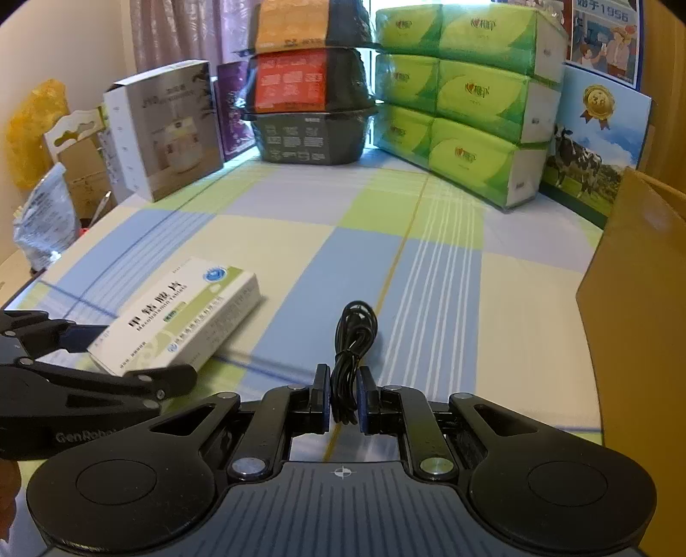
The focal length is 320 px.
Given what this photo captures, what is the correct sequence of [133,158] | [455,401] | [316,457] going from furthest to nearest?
[133,158] > [316,457] > [455,401]

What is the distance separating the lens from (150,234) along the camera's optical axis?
332 mm

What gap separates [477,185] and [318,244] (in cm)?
21.7

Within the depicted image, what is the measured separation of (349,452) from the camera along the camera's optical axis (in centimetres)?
16.1

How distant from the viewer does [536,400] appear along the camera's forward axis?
17.3 centimetres

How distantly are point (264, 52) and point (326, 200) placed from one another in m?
0.241

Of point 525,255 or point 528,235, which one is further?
point 528,235

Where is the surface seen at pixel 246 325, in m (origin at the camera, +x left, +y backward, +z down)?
(0.069, -0.229, 0.021)

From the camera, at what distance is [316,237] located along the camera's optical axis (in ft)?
1.016

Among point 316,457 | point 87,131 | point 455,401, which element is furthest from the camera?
point 87,131

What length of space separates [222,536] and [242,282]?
0.196 metres

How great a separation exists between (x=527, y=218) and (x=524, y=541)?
38.5 cm

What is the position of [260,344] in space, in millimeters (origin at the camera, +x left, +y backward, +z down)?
(55, -216, 33)

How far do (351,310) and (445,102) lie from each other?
327 millimetres

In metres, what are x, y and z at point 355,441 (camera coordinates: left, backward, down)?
(-0.008, -0.165, 0.080)

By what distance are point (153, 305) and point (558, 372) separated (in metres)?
0.291

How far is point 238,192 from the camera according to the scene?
1.301 ft

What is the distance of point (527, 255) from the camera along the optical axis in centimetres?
28.2

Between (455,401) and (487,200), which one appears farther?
(487,200)

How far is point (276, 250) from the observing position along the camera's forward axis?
29.5 centimetres

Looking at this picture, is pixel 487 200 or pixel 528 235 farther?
pixel 487 200

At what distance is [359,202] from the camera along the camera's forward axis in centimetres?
36.1

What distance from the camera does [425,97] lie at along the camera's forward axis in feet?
1.192
